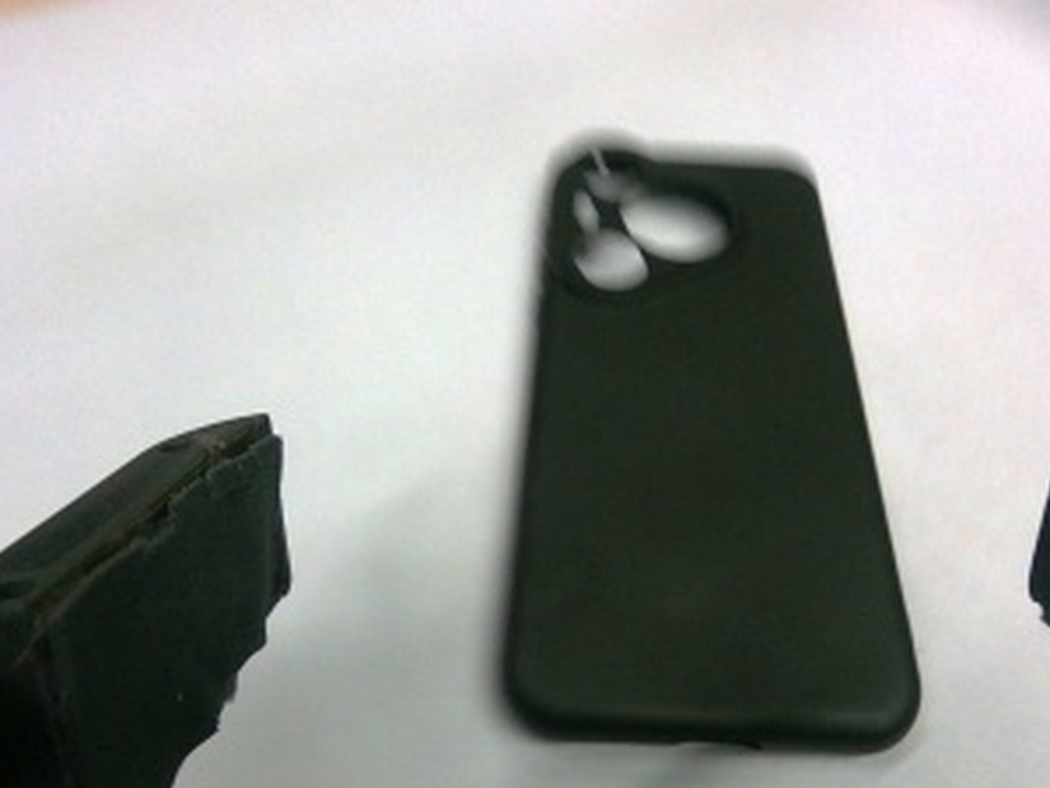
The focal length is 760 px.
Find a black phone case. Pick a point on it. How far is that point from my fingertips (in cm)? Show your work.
Where the fingertips would meet: pixel (652, 471), depth ≈ 11.4 cm
Black phone case: pixel (708, 618), depth ≈ 14.4 cm
Ahead = object depth - fingertip depth = 14.4 - 11.4 = 3.0 cm
Right of the fingertips ≈ 1.3 cm
Down from the fingertips ≈ 3.0 cm
Straight-line distance = √(ahead² + right² + down²) = √(3.0² + 1.3² + 3.0²) = 4.4 cm
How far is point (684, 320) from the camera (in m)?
0.188
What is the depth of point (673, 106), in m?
0.256
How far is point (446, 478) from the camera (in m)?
0.171
